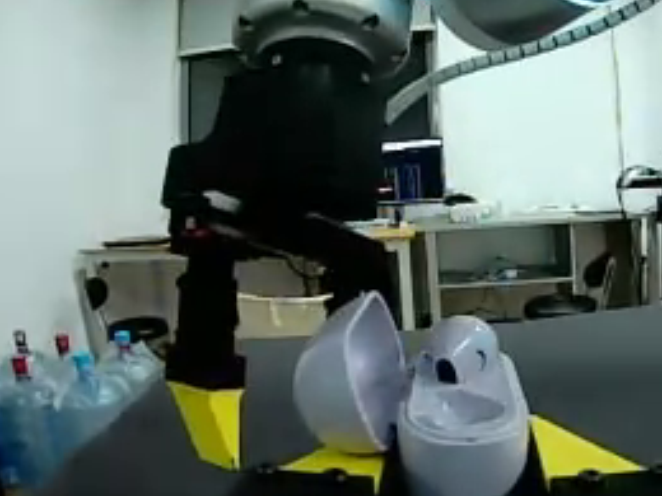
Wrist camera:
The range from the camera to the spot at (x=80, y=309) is 8.5 feet.
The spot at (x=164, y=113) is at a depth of 10.2 feet.
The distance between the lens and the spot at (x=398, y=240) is 7.5 feet.
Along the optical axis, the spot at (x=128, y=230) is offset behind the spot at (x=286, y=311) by 5.0 feet.
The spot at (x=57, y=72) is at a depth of 7.8 feet.
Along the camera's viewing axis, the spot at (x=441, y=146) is 8.8 feet out.
